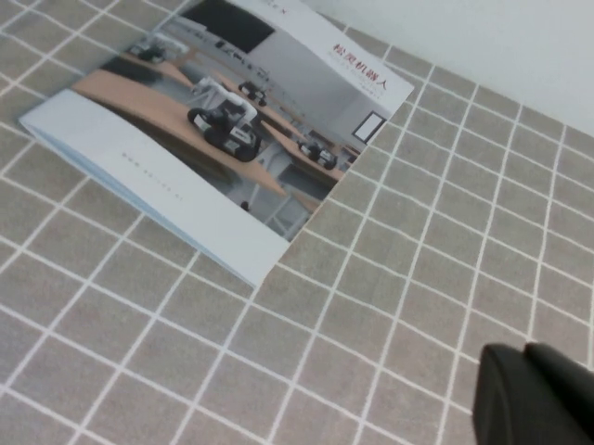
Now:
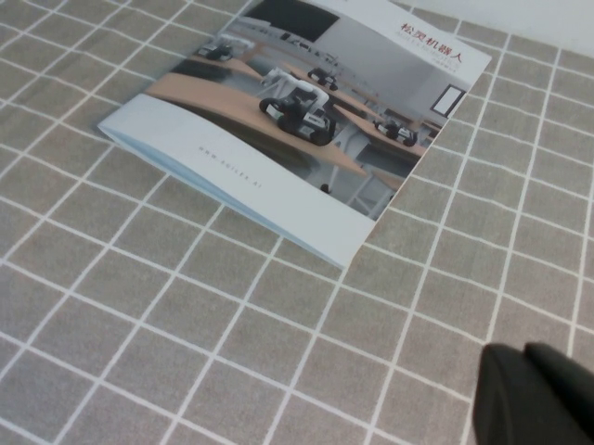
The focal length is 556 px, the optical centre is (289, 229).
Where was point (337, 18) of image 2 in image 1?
[272, 30]
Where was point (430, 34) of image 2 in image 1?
[360, 58]
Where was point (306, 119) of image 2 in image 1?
[233, 133]
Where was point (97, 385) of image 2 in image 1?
[3, 392]
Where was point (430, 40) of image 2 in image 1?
[359, 63]
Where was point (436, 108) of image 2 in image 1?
[357, 133]
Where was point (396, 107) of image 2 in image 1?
[320, 129]
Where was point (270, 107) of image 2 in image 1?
[198, 117]
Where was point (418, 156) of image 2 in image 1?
[335, 180]
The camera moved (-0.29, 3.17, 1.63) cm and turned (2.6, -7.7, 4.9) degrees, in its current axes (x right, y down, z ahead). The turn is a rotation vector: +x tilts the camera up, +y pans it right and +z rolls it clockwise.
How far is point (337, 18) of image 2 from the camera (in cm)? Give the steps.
In image 1: (272, 30)
Lens distortion: small
Without the rotation = (272, 30) rotated by (-2.6, 7.7, -4.9) degrees = (331, 56)
Parallax in y = 56 - 18 = 38 px
Pixels from centre = 56 - 229 = -173 px
Depth = (focal length * move down - pixels from centre * move ahead) / parallax = (556 * 3.17 - (-173) * 1.63) / 38 = (1762.52 - (-281.99)) / 38 = 2044.51 / 38 = 53.8 cm
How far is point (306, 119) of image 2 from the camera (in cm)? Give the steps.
In image 1: (233, 133)
Lens distortion: small
Without the rotation = (233, 133) rotated by (-2.6, 7.7, -4.9) degrees = (301, 161)
Parallax in y = 161 - 119 = 42 px
Pixels from centre = 161 - 229 = -68 px
Depth = (focal length * move down - pixels from centre * move ahead) / parallax = (556 * 3.17 - (-68) * 1.63) / 42 = (1762.52 - (-110.84)) / 42 = 1873.36 / 42 = 44.6 cm
